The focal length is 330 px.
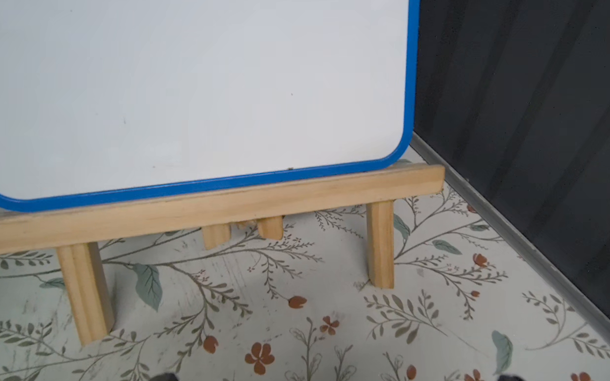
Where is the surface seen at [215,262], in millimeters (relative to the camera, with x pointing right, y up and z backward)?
(-65, -50, -254)

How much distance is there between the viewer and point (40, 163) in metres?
0.158

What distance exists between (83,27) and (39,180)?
2.55 inches

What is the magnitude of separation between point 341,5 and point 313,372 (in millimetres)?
187

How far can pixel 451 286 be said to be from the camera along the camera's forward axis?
0.238 metres

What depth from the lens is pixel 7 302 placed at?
23.0cm

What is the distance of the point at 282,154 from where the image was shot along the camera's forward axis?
0.565 feet

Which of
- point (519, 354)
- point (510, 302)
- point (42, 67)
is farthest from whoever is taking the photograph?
point (510, 302)

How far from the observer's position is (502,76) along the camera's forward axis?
0.301 meters

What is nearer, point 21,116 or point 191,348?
point 21,116

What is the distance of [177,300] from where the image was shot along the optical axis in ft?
0.762

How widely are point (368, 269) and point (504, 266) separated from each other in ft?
0.372

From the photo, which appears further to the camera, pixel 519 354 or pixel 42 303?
pixel 42 303

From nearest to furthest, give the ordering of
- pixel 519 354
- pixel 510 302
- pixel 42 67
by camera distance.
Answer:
pixel 42 67 < pixel 519 354 < pixel 510 302

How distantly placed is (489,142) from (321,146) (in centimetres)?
24.0

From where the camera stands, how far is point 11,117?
0.151 metres

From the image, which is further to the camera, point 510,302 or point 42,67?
point 510,302

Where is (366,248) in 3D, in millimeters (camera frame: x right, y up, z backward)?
(51, -44, -263)

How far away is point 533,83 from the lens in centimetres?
27.1

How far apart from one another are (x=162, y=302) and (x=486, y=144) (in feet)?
1.063

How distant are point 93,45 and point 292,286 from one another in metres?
0.169

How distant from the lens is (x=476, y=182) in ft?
1.149

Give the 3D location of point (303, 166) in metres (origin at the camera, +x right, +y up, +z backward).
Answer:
(0.000, 0.012, -0.177)
